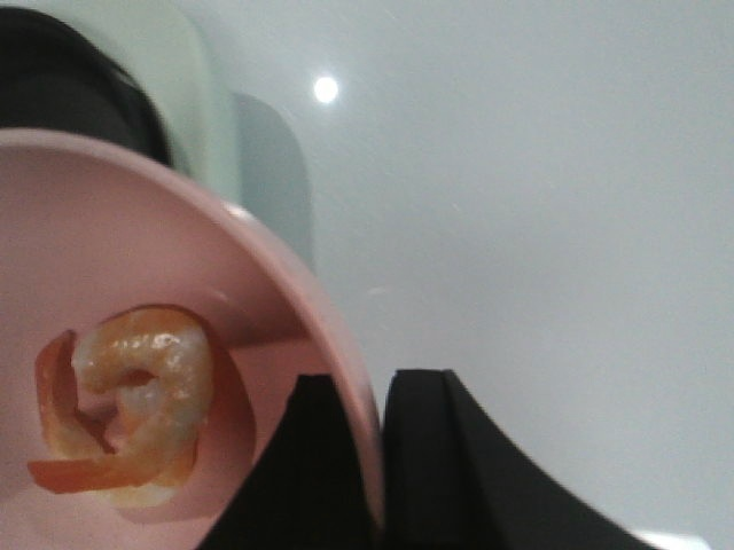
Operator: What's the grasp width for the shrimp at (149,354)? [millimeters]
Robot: 44 millimeters
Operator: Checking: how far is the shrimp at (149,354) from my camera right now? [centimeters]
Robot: 14.1 centimeters
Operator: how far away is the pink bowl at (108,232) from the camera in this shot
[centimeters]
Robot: 13.6 centimeters
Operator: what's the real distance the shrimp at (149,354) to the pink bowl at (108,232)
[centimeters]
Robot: 3.2 centimeters
